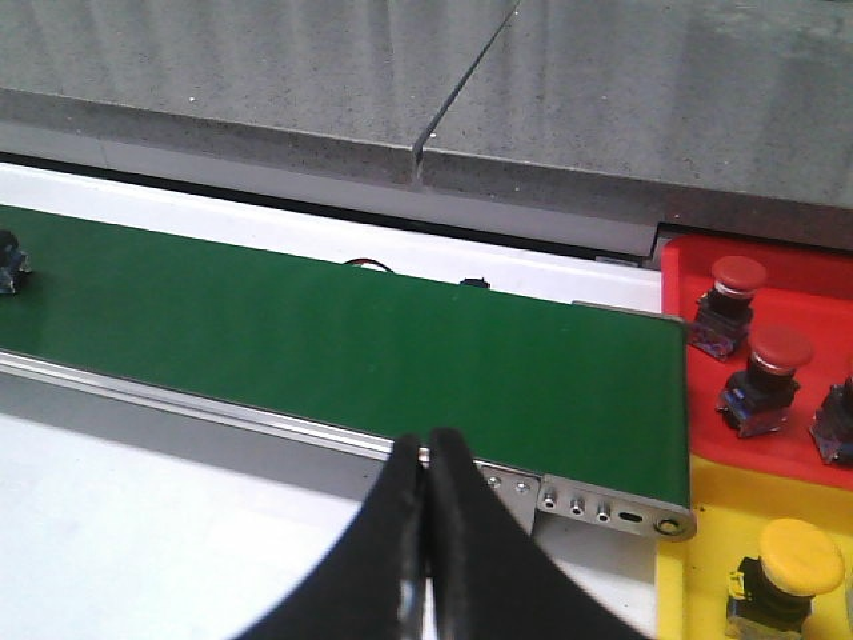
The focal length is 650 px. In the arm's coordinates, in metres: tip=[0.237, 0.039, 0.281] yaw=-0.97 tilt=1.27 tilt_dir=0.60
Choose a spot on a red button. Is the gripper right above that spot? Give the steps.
Red button: pixel (739, 272)
Where the gripper would land: below the picture
Gap right in the picture ≈ 0.219 m
Gap up in the picture ≈ 0.318 m
Picture right, in the arm's axes = (cos(yaw), sin(yaw)) = (cos(-0.97), sin(-0.97)) = (0.565, -0.825)
Picture up, in the arm's axes = (-sin(yaw), cos(yaw)) = (0.825, 0.565)
Move = gap right × picture right + gap up × picture up = 0.219 × (0.565, -0.825) + 0.318 × (0.825, 0.565) = (0.386, -0.001) m
New position = tip + move = (0.237, 0.039) + (0.386, -0.001) = (0.623, 0.038) m
Distance to move = √(0.386² + (-0.001)²) = 0.386 m
Lined up (within 0.02 m)? 0.386 ≥ 0.02, so no
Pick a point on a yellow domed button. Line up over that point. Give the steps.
Yellow domed button: pixel (801, 559)
Where the gripper would land: below the picture
Gap right in the picture ≈ 0.169 m
Gap up in the picture ≈ 0.099 m
Picture right, in the arm's axes = (cos(yaw), sin(yaw)) = (cos(-0.97), sin(-0.97)) = (0.565, -0.825)
Picture up, in the arm's axes = (-sin(yaw), cos(yaw)) = (0.825, 0.565)
Move = gap right × picture right + gap up × picture up = 0.169 × (0.565, -0.825) + 0.099 × (0.825, 0.565) = (0.177, -0.083) m
New position = tip + move = (0.237, 0.039) + (0.177, -0.083) = (0.414, -0.044) m
Distance to move = √(0.177² + (-0.083)²) = 0.195 m
Lined up before the move (within 0.02 m)? 0.195 ≥ 0.02, so no
